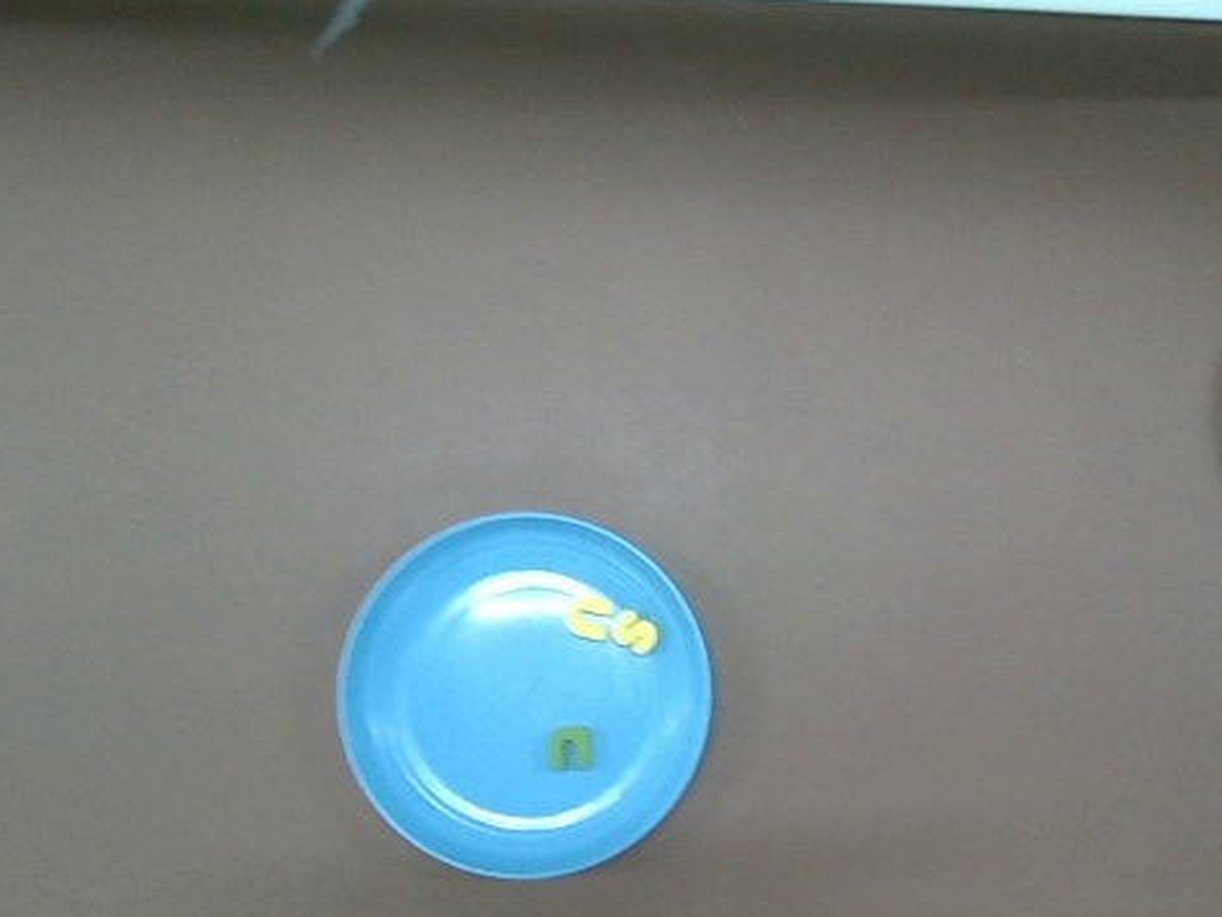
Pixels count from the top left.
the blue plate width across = 19.7 cm.
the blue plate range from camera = 55.6 cm.
